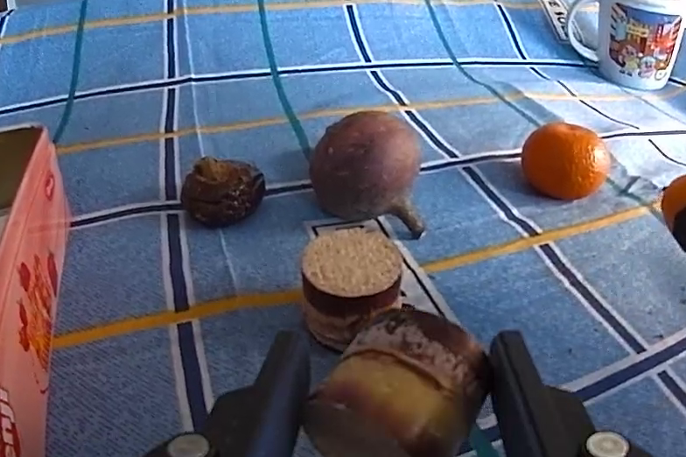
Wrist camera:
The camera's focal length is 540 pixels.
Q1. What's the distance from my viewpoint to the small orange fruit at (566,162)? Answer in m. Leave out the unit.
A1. 0.261

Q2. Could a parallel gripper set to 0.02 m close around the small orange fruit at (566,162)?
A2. No

